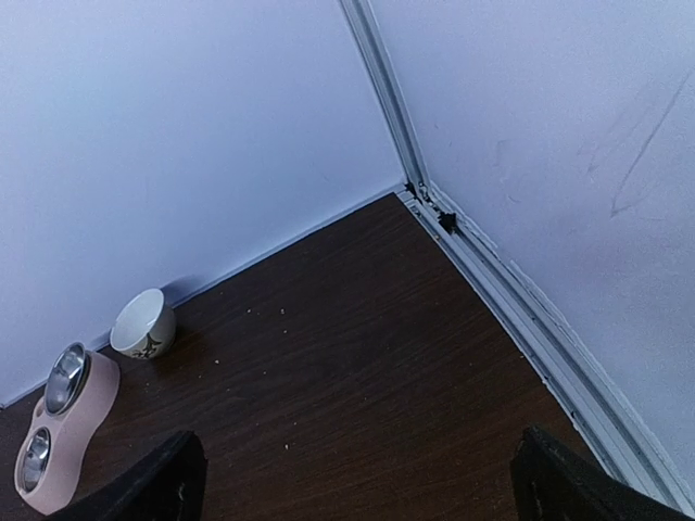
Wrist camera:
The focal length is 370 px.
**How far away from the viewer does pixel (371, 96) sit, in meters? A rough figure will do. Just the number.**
0.51

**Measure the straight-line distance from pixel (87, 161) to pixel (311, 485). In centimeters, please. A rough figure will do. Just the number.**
52

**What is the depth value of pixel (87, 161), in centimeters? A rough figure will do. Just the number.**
43

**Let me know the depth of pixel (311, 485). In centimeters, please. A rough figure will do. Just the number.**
30

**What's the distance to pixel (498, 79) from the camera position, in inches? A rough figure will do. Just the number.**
10

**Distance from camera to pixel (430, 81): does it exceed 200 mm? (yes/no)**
Yes.

